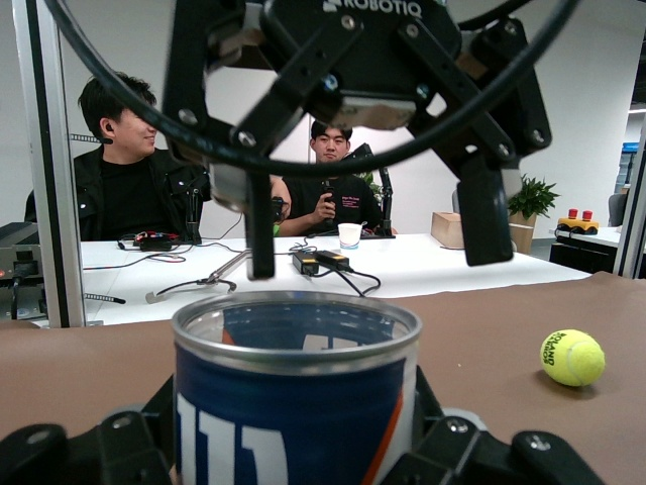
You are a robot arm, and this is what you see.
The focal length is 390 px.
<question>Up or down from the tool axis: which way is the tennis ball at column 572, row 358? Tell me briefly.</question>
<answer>The gripper should go down.</answer>
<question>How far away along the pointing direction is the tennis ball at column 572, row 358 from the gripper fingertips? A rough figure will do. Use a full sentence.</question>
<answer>Moving straight along its axis, the tool tip reaches the level of the tennis ball at column 572, row 358 after 0.28 m.</answer>
